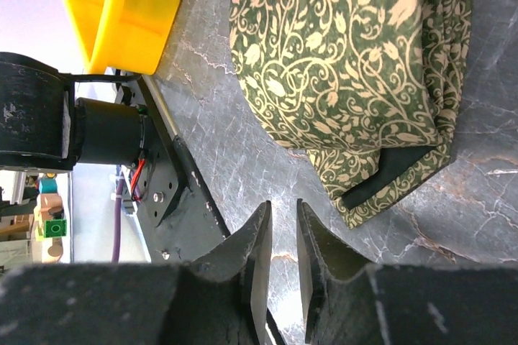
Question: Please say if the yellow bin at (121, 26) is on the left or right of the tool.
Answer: left

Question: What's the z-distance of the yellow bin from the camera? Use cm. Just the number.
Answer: 27.8

